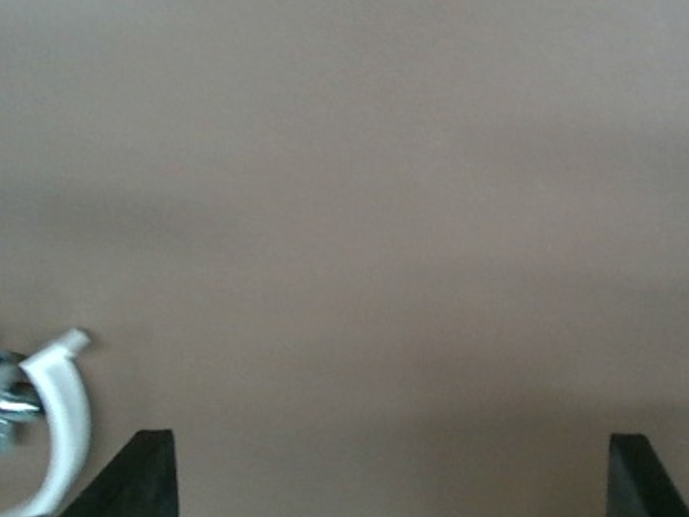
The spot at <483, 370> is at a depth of 45 centimeters.
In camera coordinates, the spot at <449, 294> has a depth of 44 centimeters.
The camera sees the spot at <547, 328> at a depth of 44 centimeters.
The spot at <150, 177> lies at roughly 43 centimeters from the camera.
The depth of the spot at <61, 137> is 42 centimeters.
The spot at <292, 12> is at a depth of 39 centimeters.
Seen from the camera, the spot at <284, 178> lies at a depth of 42 centimeters.
